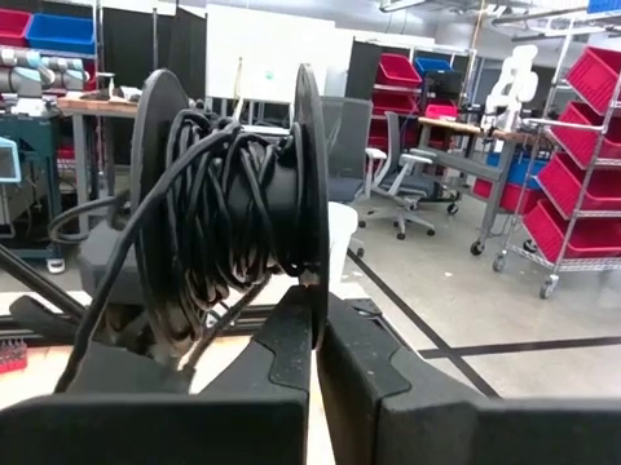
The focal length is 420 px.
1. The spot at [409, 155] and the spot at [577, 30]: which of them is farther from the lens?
The spot at [409, 155]
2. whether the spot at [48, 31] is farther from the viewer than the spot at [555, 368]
Yep
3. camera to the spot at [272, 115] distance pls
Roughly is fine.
5.1 meters
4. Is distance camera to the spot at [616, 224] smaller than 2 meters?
Nope
